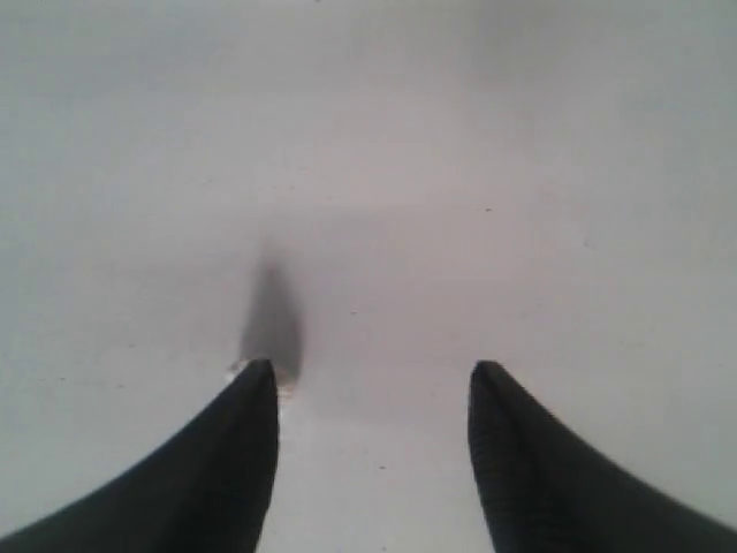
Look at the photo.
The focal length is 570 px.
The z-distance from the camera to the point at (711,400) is 6.6 in.
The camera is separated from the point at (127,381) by 7.3 in.
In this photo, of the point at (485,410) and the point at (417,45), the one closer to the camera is the point at (485,410).
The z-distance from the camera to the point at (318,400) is 7.0 in.
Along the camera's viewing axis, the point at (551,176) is 7.4 in out.
